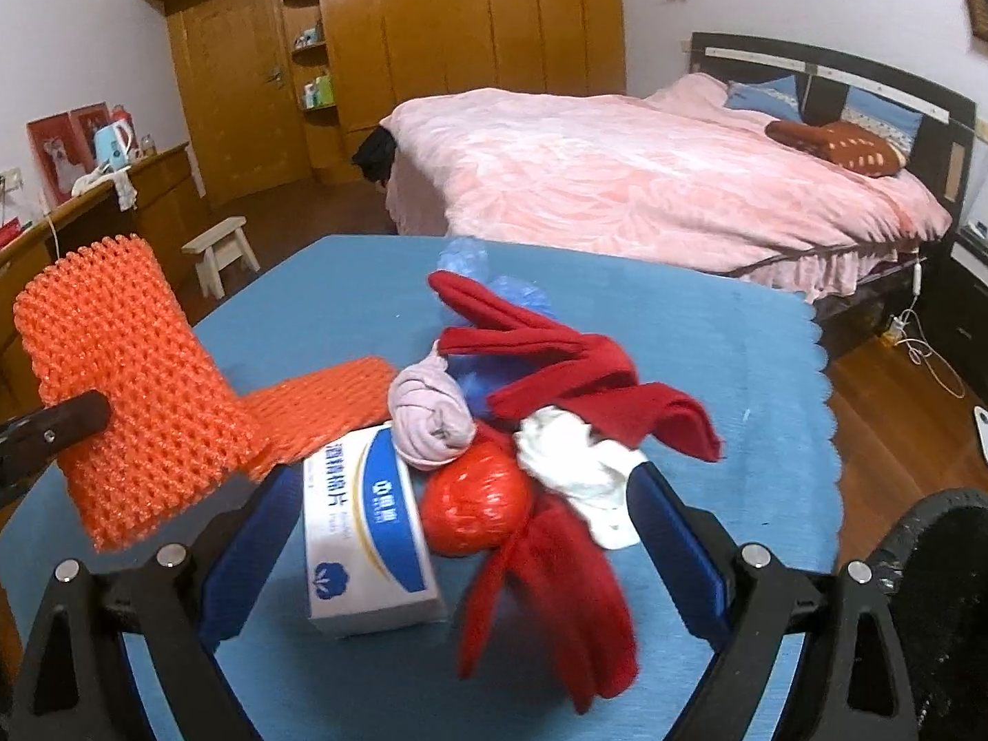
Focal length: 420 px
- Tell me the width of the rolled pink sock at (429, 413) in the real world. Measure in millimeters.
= 38
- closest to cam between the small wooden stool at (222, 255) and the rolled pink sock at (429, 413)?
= rolled pink sock
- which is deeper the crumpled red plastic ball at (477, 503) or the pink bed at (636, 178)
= pink bed
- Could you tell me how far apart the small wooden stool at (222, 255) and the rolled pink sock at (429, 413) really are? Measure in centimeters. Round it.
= 181
